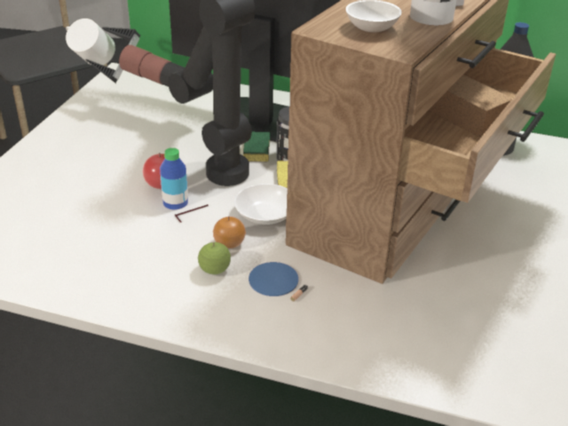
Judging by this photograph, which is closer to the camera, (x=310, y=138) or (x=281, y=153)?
(x=310, y=138)

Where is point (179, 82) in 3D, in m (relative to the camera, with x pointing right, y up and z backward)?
(-0.241, 0.303, -1.754)

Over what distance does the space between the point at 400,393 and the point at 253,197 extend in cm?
57.9

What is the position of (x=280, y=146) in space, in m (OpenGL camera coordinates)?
(-0.009, 0.151, -1.737)

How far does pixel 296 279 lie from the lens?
143.6 centimetres

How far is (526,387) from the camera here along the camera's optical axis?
1240 millimetres

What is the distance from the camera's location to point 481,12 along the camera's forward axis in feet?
4.52

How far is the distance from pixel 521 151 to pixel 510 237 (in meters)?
0.36

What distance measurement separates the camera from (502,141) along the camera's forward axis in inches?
52.66

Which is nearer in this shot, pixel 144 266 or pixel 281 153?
pixel 144 266

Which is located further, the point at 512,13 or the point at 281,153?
the point at 512,13

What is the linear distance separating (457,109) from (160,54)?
1136 mm

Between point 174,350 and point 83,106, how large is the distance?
894mm

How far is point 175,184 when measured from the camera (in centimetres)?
157.4

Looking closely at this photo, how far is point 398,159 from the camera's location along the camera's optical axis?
50.06 inches

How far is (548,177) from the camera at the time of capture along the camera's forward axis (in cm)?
174.5

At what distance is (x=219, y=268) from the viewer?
1.42m
